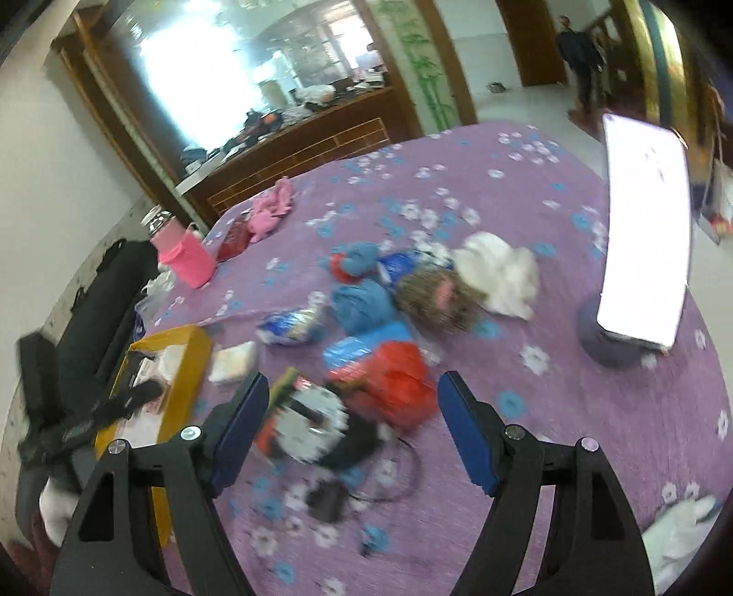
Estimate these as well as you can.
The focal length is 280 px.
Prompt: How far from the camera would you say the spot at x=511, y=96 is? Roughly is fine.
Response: 241 cm.

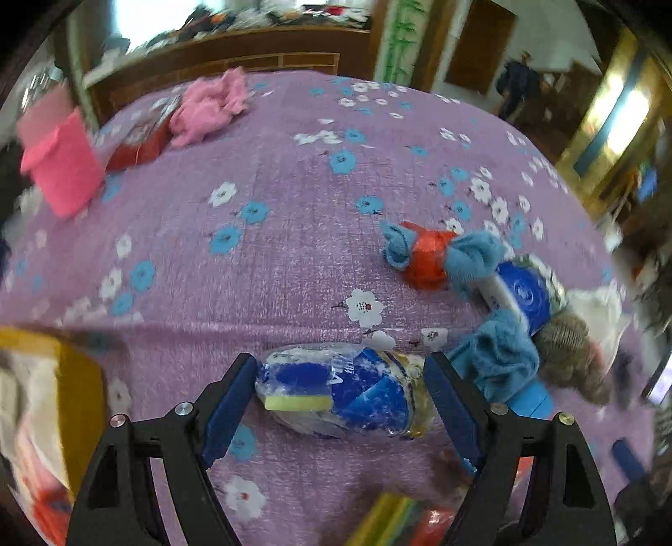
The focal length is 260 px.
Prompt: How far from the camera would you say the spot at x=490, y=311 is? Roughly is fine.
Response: 15 cm.

